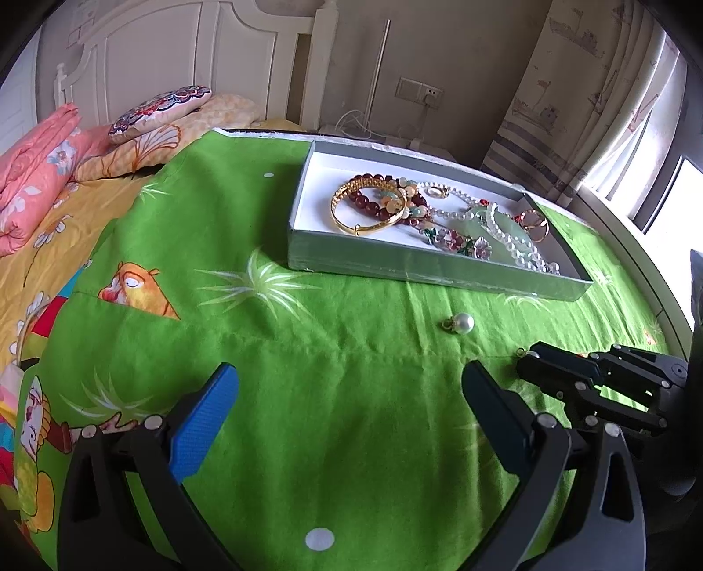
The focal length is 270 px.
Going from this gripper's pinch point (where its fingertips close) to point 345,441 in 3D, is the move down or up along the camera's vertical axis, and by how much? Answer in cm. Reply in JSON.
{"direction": "down", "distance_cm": 3.5}

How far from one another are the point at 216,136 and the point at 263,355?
335mm

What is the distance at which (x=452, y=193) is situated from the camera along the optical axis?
0.299 metres

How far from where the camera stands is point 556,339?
0.175m

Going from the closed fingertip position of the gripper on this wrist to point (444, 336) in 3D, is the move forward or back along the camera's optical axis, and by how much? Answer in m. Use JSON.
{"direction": "forward", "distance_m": 0.028}

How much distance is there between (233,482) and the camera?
0.087 meters

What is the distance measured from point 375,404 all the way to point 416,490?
0.161ft

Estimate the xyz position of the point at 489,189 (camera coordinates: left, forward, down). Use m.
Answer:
(-0.181, 0.303, -0.130)

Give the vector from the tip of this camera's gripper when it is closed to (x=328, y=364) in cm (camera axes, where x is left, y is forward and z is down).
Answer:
(1.1, 0.4, 0.4)

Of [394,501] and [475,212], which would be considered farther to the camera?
[475,212]

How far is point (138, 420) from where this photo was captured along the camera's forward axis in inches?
3.55

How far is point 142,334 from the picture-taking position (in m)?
0.118

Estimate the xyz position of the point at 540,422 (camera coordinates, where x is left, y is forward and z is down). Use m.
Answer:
(-0.060, 0.062, 0.042)

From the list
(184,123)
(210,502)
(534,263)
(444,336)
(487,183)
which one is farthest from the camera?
(184,123)

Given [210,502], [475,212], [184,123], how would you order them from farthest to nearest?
[184,123]
[475,212]
[210,502]

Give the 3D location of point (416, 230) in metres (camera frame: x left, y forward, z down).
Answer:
(-0.056, 0.223, -0.050)

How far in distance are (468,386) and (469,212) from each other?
6.79 inches

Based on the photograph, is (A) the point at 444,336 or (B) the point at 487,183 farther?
(B) the point at 487,183

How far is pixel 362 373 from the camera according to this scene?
5.29 inches

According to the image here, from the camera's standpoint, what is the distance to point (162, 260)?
155mm

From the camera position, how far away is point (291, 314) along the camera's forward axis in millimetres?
150

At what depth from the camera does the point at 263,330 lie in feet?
0.456

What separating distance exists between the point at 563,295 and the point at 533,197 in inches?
11.73

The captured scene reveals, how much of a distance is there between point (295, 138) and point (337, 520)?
0.412 m

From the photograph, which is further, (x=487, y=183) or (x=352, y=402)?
(x=487, y=183)

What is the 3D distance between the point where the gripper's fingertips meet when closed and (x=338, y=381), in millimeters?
12

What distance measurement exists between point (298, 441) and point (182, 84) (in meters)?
1.222
